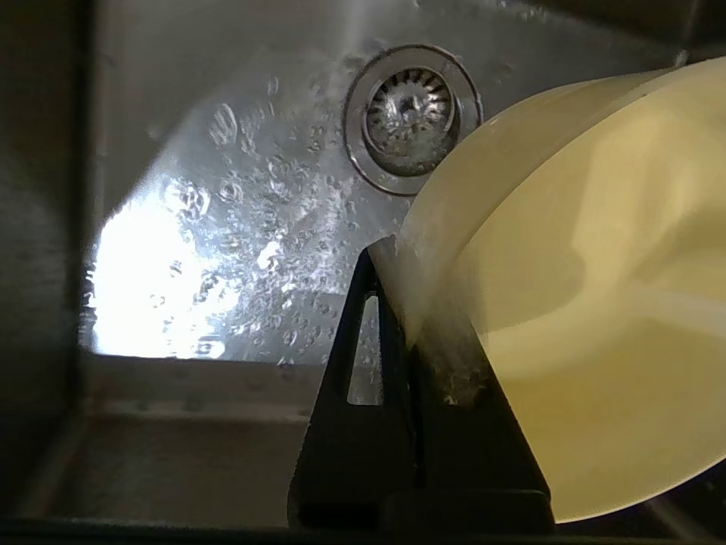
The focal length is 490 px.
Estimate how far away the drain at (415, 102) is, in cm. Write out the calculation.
Real size ≈ 12.0 cm
Endpoints: (356, 168), (454, 60)
Apparent size = √((454 − 356)² + (168 − 60)²) = 146 px
Distance = focal length × real size ÷ apparent size = 490 × 12.0 ÷ 146 = 40.3 cm
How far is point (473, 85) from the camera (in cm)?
41.5
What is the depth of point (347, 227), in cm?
41.7
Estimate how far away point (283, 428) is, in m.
0.427
